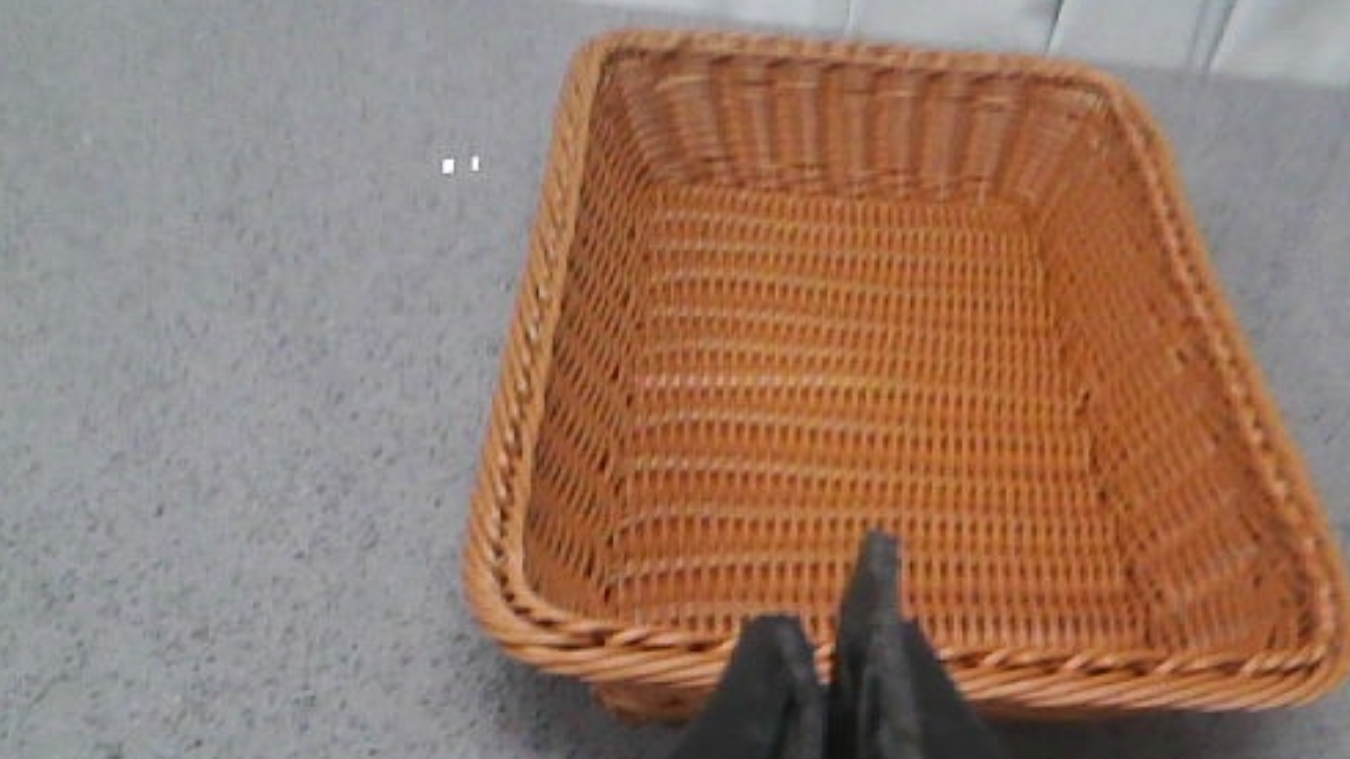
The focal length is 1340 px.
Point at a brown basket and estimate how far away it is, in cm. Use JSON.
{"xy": [848, 290], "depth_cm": 54.8}
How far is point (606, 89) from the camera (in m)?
0.556
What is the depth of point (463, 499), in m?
0.453
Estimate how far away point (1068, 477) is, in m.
0.481
